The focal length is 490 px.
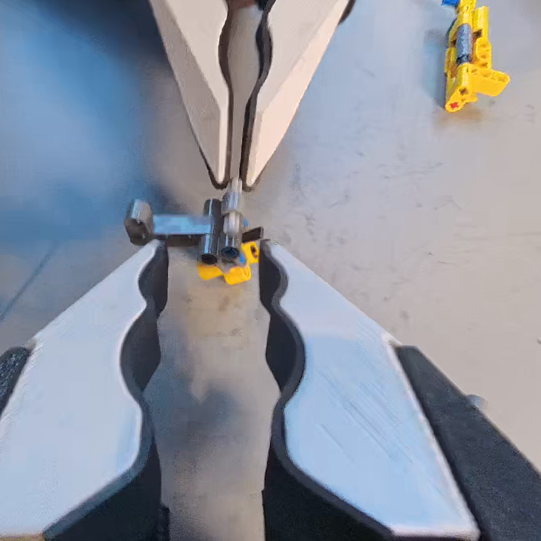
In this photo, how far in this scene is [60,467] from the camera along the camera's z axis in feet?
0.22

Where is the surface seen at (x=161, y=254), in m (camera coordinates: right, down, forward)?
(-0.031, -0.004, 0.131)

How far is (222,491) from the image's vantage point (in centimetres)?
15.1

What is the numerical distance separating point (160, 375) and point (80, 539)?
0.10 m

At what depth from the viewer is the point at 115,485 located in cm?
6.4

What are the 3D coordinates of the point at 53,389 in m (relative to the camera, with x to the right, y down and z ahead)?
(-0.038, 0.021, 0.079)

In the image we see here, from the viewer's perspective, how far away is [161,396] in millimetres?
161

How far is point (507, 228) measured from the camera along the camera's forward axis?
22.5cm

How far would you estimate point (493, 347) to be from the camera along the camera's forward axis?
19.5cm

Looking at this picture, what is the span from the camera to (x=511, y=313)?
0.20 metres

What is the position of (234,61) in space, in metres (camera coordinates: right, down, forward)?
(-0.020, -0.104, 0.247)

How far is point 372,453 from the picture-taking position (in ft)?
0.24

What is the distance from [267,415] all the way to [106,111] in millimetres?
151

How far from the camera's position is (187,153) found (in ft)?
0.70
